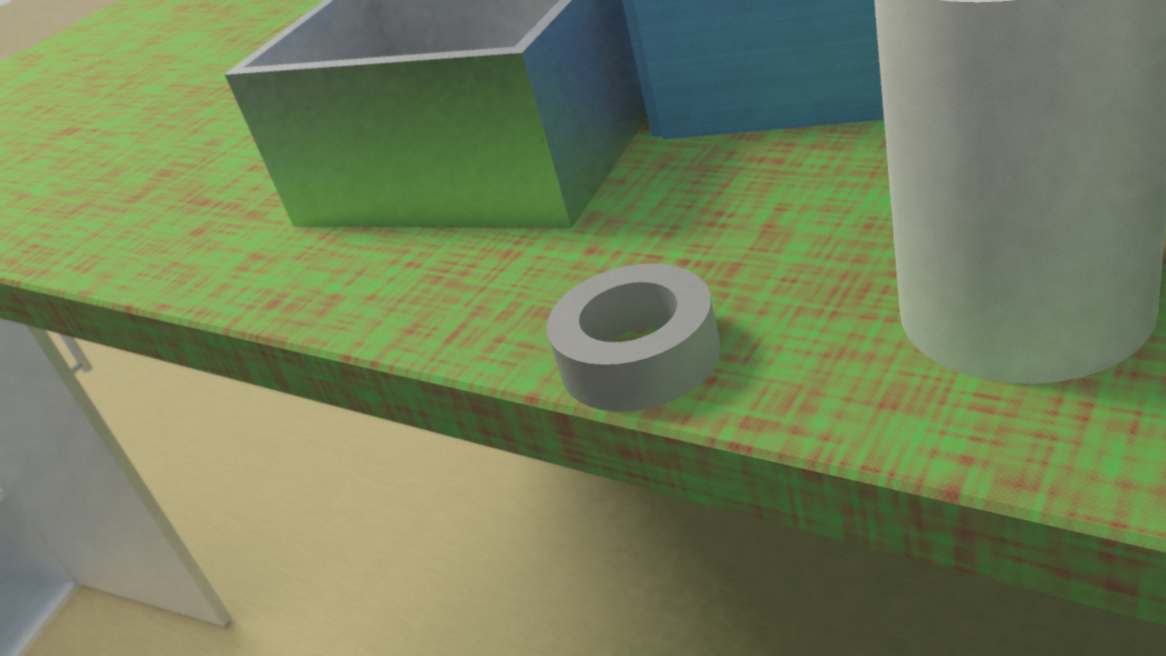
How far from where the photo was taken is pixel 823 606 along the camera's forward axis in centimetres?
110.7

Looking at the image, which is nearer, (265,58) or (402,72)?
(402,72)

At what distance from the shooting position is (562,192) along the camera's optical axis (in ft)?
1.395

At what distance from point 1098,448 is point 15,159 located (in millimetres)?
628

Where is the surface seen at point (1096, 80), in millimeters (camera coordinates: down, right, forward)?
(-57, 119, 250)

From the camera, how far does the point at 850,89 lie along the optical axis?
0.441m

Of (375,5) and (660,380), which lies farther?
(375,5)

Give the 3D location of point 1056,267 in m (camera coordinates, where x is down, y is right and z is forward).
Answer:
(-0.016, 0.122, 0.279)

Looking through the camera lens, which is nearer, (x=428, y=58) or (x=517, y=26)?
(x=428, y=58)

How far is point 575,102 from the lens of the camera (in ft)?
1.416

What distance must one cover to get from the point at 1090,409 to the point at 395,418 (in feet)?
0.772

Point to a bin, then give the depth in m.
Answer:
(443, 111), 0.421 m

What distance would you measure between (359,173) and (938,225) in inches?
10.14

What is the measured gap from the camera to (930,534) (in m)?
0.289

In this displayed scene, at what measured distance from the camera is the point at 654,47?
1.484ft

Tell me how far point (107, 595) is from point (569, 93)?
3.952 feet

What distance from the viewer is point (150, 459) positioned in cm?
159.5

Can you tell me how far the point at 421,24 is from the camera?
1.737ft
